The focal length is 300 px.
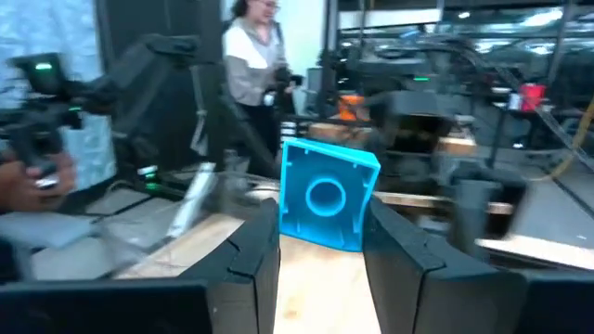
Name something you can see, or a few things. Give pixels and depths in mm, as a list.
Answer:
- blue brick [327,194]: 103 mm

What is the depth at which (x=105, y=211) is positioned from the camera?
0.634 metres

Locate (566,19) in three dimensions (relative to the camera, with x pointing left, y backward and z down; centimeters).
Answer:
(-302.8, -334.5, -162.0)

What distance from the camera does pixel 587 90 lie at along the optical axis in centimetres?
340.0

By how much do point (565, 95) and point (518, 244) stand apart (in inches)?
162.14

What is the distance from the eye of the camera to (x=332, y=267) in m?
0.473

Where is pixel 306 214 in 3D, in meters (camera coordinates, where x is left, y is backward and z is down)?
(-0.004, -0.104, 0.017)

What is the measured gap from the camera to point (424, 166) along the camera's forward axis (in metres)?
0.256

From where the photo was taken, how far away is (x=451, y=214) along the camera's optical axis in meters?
0.237

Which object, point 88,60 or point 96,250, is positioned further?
point 88,60

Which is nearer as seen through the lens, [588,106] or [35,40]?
[35,40]

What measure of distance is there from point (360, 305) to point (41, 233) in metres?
0.688

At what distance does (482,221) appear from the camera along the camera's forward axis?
0.226m

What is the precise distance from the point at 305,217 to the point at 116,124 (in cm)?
68.4

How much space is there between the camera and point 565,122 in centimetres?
351.2

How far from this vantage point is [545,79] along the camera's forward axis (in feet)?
11.540

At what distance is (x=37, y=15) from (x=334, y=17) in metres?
2.797

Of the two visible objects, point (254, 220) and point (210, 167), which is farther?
point (210, 167)
